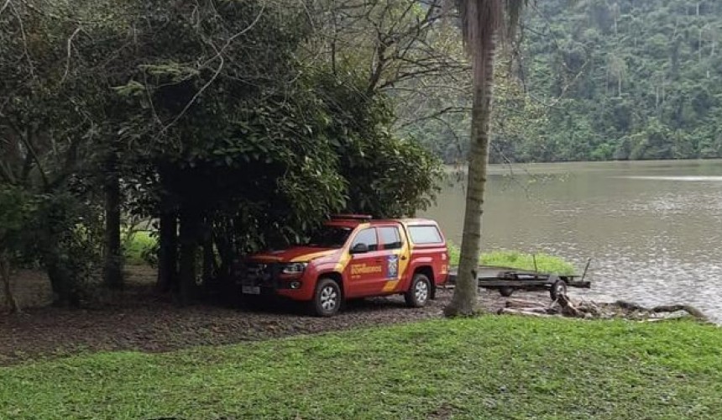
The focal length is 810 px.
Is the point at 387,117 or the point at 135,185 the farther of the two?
the point at 387,117

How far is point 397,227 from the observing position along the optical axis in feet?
45.7

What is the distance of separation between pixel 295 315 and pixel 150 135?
139 inches

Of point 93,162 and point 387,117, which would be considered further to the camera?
point 387,117

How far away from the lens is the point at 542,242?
3191 cm

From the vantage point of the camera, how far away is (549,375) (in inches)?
309

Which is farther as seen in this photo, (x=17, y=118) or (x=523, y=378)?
(x=17, y=118)

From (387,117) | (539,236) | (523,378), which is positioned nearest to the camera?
(523,378)

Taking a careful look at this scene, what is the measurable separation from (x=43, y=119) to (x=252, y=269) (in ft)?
12.3

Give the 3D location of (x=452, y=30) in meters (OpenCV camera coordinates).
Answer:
(1.84, -3.59, 16.22)

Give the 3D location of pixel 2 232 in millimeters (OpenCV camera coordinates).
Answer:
(-4589, 285, 10367)

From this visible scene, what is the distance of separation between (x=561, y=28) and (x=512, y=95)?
2782 centimetres

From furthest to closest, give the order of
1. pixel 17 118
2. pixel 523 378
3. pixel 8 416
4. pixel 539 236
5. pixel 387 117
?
pixel 539 236 → pixel 387 117 → pixel 17 118 → pixel 523 378 → pixel 8 416

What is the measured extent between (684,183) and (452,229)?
27019 millimetres

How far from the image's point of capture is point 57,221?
1097 centimetres

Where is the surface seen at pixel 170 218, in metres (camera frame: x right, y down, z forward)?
(-3.18, 0.15, 13.51)

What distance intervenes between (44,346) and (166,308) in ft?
10.5

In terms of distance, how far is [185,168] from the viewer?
41.1 feet

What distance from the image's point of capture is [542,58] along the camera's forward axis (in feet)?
89.4

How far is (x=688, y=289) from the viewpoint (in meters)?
22.3

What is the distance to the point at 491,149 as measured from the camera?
19.5 meters

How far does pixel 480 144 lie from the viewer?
11516 mm

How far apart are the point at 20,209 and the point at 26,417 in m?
4.77
